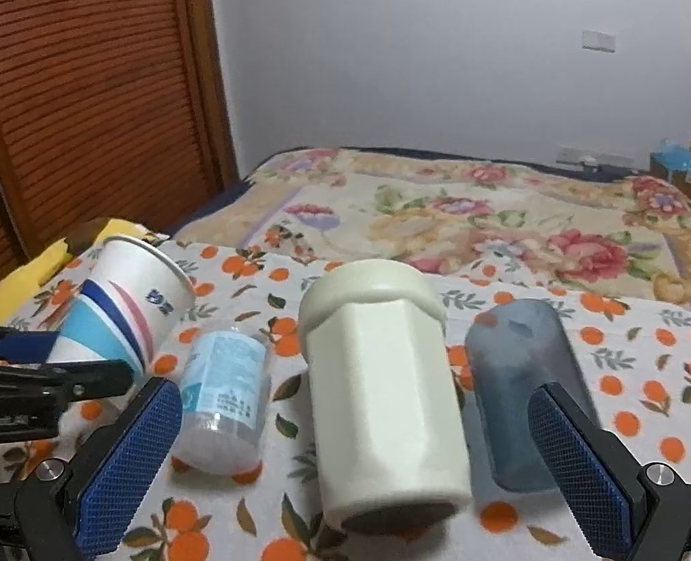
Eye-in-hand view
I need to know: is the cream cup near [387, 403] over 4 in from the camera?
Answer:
yes
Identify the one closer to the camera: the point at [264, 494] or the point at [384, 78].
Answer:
point at [264, 494]
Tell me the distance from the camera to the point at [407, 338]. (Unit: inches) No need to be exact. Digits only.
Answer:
8
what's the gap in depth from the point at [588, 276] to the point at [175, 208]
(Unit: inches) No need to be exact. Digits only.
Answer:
15
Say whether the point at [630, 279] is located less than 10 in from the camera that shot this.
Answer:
no
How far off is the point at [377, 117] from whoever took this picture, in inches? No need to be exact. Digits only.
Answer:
80
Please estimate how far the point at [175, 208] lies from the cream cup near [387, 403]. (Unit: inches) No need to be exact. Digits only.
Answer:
45
